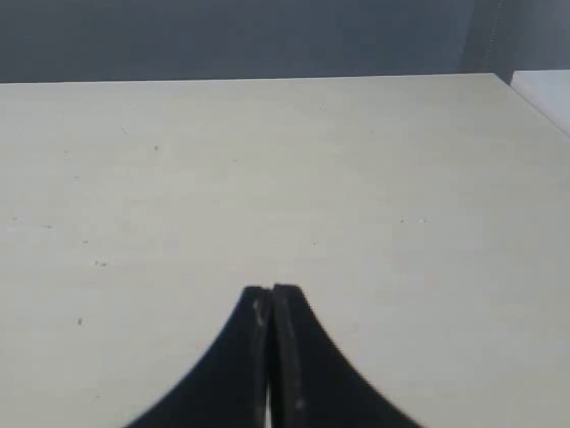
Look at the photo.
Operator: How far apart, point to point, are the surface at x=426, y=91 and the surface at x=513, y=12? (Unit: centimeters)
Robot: 36.2 cm
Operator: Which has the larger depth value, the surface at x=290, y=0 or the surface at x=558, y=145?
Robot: the surface at x=290, y=0
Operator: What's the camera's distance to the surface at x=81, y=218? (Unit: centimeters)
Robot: 42.0 cm
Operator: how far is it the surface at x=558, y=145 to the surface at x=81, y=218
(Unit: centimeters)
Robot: 47.2 cm
